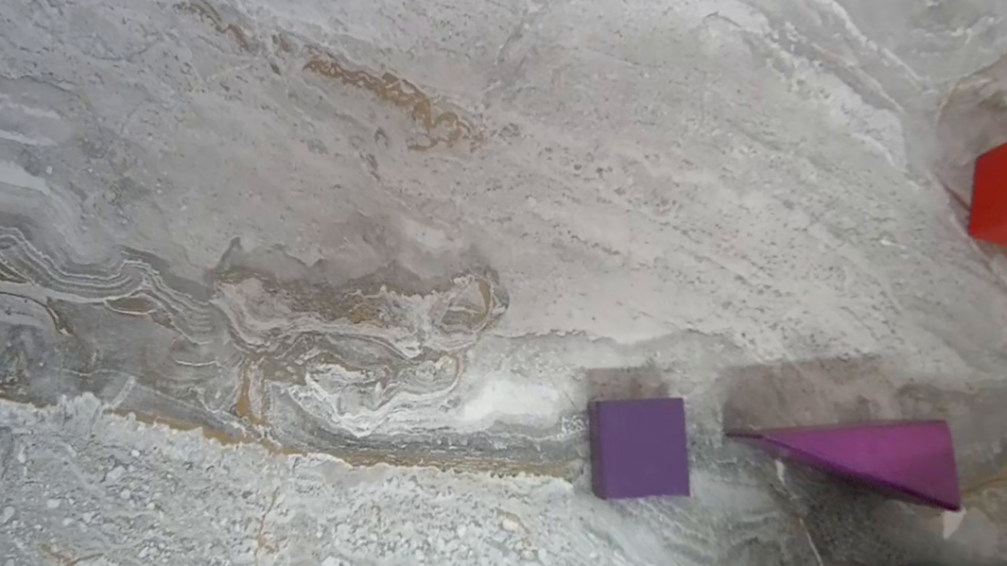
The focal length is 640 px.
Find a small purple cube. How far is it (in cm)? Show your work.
Location: (635, 430)
Edge pixels: (591, 450), (685, 446)
Apparent size = sqrt((685 - 591)^2 + (450 - 446)^2) = 94 px
Physical size: about 3.1 cm
Distance = focal length * physical size / apparent size = 640 * 3.1 / 94 = 21.1 cm
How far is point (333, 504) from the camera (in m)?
0.216
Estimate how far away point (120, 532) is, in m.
0.214
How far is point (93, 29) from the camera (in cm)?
23.4
